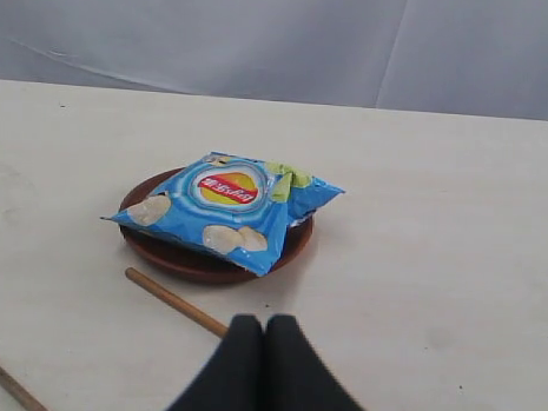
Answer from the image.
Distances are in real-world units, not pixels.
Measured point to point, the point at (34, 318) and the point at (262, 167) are 0.189 m apart.
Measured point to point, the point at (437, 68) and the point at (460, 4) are 0.096 m apart.
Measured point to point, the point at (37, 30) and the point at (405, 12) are 0.579 m apart.
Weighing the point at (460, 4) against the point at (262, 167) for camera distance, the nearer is the point at (262, 167).
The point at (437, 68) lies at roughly 0.900 m from the camera.
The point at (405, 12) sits 0.869 m from the camera.
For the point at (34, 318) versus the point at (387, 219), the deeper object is the point at (387, 219).
